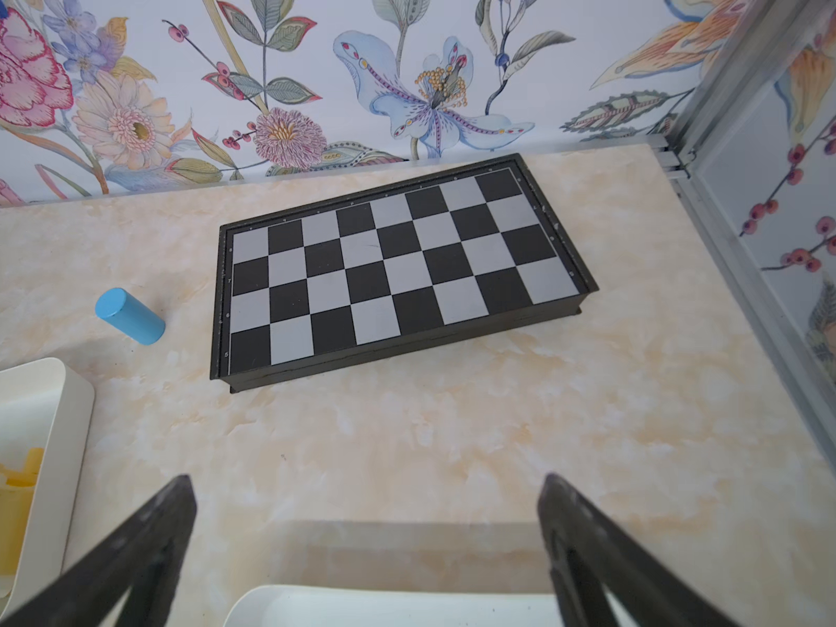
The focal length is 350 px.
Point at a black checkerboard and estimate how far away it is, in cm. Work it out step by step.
Position in the image: (414, 259)
Endpoints: (219, 307), (554, 227)
Size in the image = √((554 - 219)² + (307 - 227)²) = 344 px
Real size ≈ 30.8 cm
Distance = focal length · real size / size in the image = 350 · 30.8 / 344 = 31.3 cm
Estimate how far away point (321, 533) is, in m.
0.26
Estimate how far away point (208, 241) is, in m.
0.42
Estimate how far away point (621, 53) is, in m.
0.35
